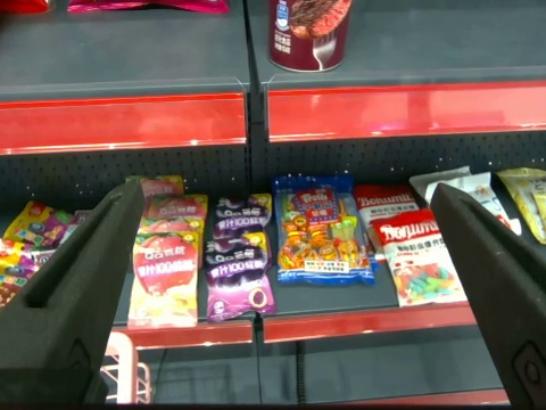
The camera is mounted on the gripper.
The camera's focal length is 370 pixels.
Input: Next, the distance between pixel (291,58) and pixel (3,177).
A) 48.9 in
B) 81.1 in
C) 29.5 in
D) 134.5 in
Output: C)
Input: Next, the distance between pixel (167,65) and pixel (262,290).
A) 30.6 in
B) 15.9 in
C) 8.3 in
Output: B)
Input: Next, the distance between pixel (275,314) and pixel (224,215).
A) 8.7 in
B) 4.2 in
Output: A)
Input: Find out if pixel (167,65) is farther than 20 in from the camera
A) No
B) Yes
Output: A)
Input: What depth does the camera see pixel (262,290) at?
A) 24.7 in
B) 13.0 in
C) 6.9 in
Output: A)
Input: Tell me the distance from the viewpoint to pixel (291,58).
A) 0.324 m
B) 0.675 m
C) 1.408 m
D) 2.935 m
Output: A)
